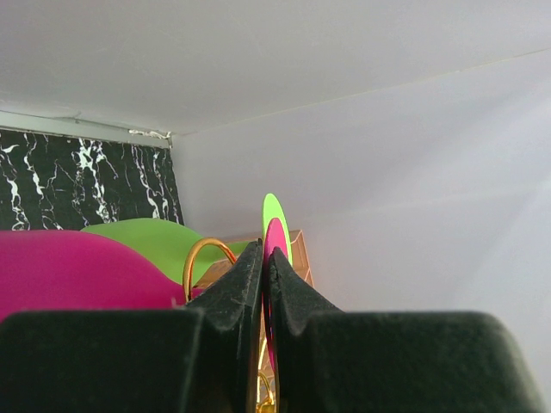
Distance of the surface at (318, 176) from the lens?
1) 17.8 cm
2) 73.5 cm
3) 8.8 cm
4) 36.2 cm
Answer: 2) 73.5 cm
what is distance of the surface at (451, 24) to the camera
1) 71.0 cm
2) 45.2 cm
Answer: 2) 45.2 cm
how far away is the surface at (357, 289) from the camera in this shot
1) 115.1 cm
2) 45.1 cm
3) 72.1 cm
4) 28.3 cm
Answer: 3) 72.1 cm
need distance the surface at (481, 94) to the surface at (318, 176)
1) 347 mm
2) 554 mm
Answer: 1) 347 mm
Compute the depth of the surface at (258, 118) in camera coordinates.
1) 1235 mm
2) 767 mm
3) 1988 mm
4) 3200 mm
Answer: 2) 767 mm
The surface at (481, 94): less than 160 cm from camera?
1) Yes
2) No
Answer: 1) Yes
